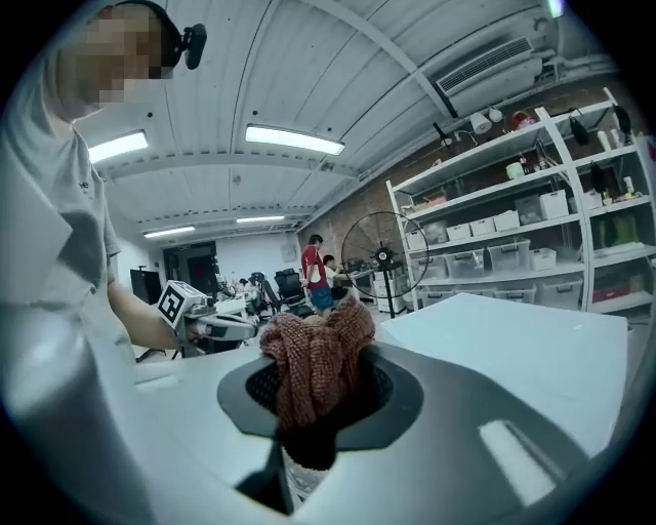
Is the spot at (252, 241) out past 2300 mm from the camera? yep
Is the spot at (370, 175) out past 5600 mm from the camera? nope
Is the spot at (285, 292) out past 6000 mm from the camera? nope
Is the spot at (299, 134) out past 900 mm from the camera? yep
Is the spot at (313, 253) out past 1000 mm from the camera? yep
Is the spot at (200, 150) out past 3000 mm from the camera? nope
